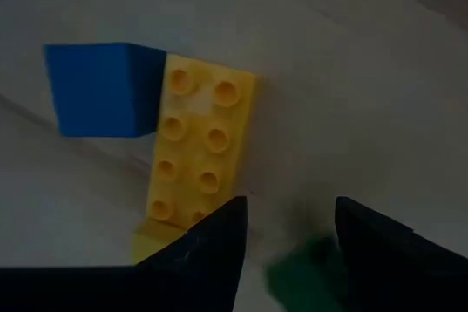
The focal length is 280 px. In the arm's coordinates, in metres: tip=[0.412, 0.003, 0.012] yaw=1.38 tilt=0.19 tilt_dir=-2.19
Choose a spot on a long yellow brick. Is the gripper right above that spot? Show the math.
Long yellow brick: at (199, 148)
Going straight down, the gripper lands at: (297, 190)
Offset right in the image: about -0.035 m
Offset up in the image: about 0.023 m
Image right, in the arm's axes = (cos(yaw), sin(yaw)) = (cos(1.38), sin(1.38)) = (0.190, 0.982)
Image up, in the arm's axes = (-sin(yaw), cos(yaw)) = (-0.982, 0.190)
Move = offset right * image right + offset up * image up = -0.035 * (0.190, 0.982) + 0.023 * (-0.982, 0.190) = (-0.029, -0.030) m
Goal = tip + move = (0.412, 0.003) + (-0.029, -0.030) = (0.383, -0.027) m
Distance to move = sqrt((-0.029)^2 + (-0.030)^2) = 0.042 m
Lined up (within 0.02 m)? 0.042 >= 0.02, so no
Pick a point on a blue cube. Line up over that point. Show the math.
Blue cube: at (99, 87)
Going straight down, the gripper lands at: (297, 190)
Offset right in the image: about -0.065 m
Offset up in the image: about 0.045 m
Image right, in the arm's axes = (cos(yaw), sin(yaw)) = (cos(1.38), sin(1.38)) = (0.190, 0.982)
Image up, in the arm's axes = (-sin(yaw), cos(yaw)) = (-0.982, 0.190)
Move = offset right * image right + offset up * image up = -0.065 * (0.190, 0.982) + 0.045 * (-0.982, 0.190) = (-0.057, -0.055) m
Goal = tip + move = (0.412, 0.003) + (-0.057, -0.055) = (0.355, -0.052) m
Distance to move = sqrt((-0.057)^2 + (-0.055)^2) = 0.079 m
Lined up to begin with (within 0.02 m)? 0.079 >= 0.02, so no
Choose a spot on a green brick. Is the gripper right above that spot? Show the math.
Green brick: at (308, 265)
Going straight down, the gripper lands at: (297, 190)
Offset right in the image: about 0.007 m
Offset up in the image: about -0.034 m
Image right, in the arm's axes = (cos(yaw), sin(yaw)) = (cos(1.38), sin(1.38)) = (0.190, 0.982)
Image up, in the arm's axes = (-sin(yaw), cos(yaw)) = (-0.982, 0.190)
Move = offset right * image right + offset up * image up = 0.007 * (0.190, 0.982) + (-0.034) * (-0.982, 0.190) = (0.035, 0.000) m
Goal = tip + move = (0.412, 0.003) + (0.035, 0.000) = (0.447, 0.003) m
Distance to move = sqrt(0.035^2 + 0.000^2) = 0.035 m
Lined up (within 0.02 m)? 0.035 >= 0.02, so no
